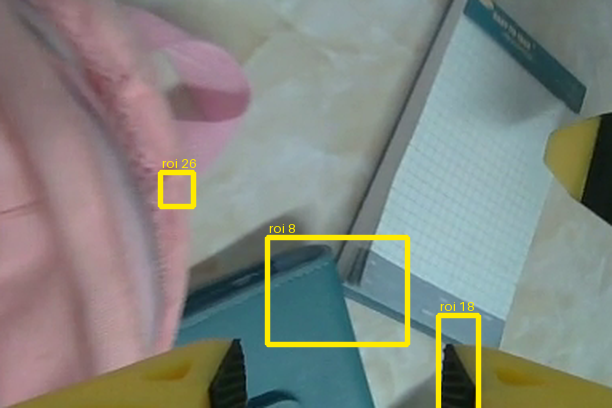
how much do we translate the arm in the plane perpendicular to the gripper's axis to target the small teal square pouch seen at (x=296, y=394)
Left: 1.8 centimeters, down: 11.9 centimeters.
